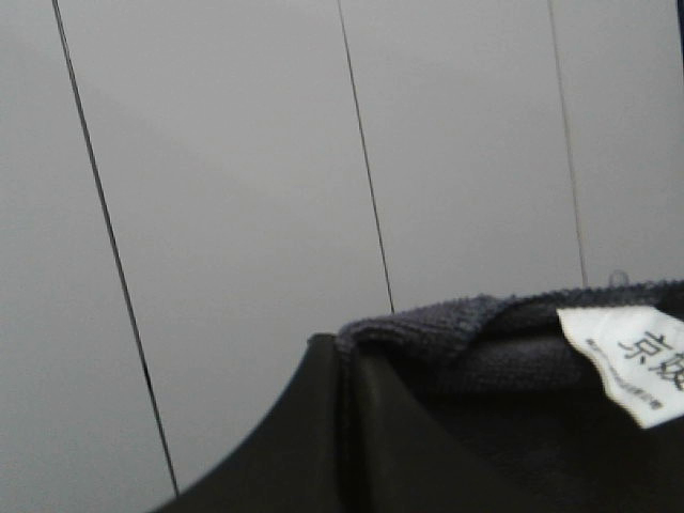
From the camera, how far is the pale panelled wall at <266, 160>? Measure in inches. -> Roughly 21.1 inches.
Depth of the point at <283, 60> from the viewer? Measure in inches. -> Roughly 21.1 inches.
depth from camera for the point at <301, 210>
Measure in inches. -> Roughly 21.9 inches.
